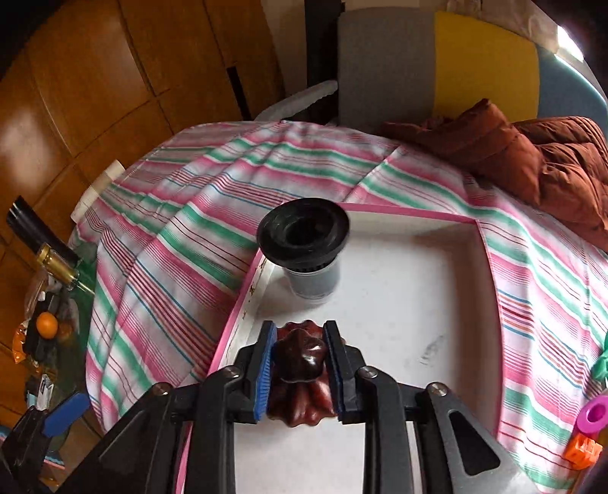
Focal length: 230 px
Prompt: From the camera's viewpoint, is the white tray located at (418, 323) closer in than the brown brush located at (300, 361)?
a. No
b. Yes
Response: a.

Prompt: Quick one: point (356, 100) nearer the lens than the wide black collar located at (303, 232)?
a. Yes
b. No
Response: b.

Prompt: Who is nearer to the camera, point (225, 373) or point (294, 346)?
a. point (225, 373)
b. point (294, 346)
Response: a.

Prompt: Is the gap between the camera and point (280, 82) smaller than 0.6 m?
a. Yes
b. No
Response: b.

Prompt: What's the range from the camera to point (170, 301)?
a. 0.613 m
b. 0.128 m
c. 0.364 m
d. 0.216 m
Response: d.

Prompt: distance from camera to point (170, 273)?
a. 0.029 m
b. 0.059 m
c. 0.120 m
d. 0.241 m
Response: d.

